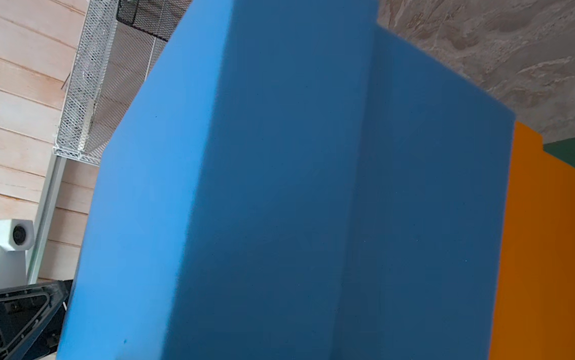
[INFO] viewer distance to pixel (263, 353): 0.070 metres
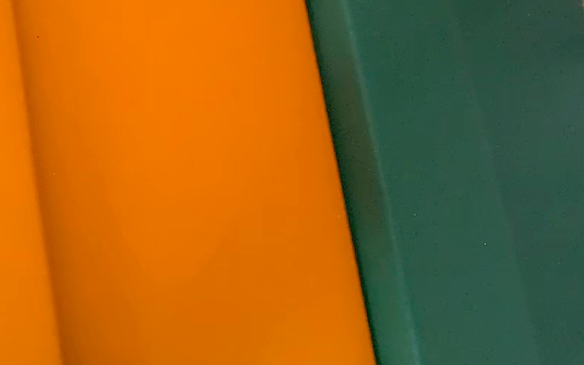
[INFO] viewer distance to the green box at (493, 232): 0.148 metres
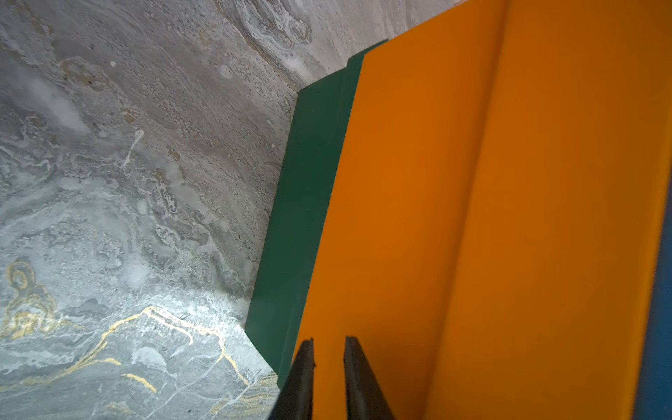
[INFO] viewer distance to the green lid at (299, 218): 0.201 metres
